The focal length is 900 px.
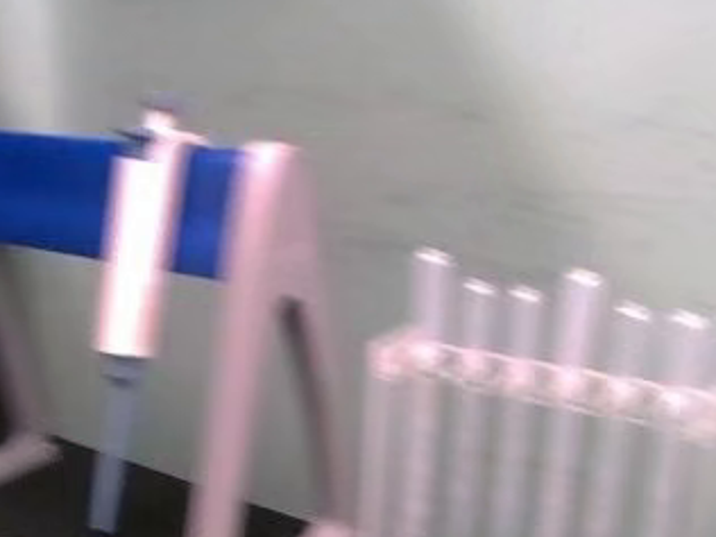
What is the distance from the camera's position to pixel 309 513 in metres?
1.02

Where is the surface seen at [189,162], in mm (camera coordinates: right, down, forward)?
(-90, -56, 479)

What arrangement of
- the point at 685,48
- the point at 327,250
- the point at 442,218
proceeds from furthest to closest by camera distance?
1. the point at 327,250
2. the point at 442,218
3. the point at 685,48

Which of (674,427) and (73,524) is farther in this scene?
(73,524)

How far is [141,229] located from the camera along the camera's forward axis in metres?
0.46

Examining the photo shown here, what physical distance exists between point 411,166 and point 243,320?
1.474 ft

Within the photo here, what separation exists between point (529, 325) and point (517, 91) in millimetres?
440

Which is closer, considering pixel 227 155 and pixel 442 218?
pixel 227 155

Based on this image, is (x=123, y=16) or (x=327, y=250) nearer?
(x=327, y=250)

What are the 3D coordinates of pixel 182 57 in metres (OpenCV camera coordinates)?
(-0.190, -0.225, 0.975)

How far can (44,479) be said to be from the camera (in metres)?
0.67

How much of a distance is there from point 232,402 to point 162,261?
84 mm

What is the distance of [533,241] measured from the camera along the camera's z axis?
82.2 cm

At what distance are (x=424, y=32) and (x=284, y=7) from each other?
15.4 cm

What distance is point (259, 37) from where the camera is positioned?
922 mm

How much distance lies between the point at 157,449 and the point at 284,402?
227 mm

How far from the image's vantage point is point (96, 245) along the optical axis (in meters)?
0.51

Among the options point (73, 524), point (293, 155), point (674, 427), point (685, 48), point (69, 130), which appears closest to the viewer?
point (674, 427)

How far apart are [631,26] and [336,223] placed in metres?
0.33

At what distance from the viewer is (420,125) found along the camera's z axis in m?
0.85

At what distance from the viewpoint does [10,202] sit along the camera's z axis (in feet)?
1.78

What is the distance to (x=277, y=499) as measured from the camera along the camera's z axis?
1.05 metres

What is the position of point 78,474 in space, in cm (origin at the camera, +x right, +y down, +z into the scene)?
(-22.0, 16.2, 68.1)
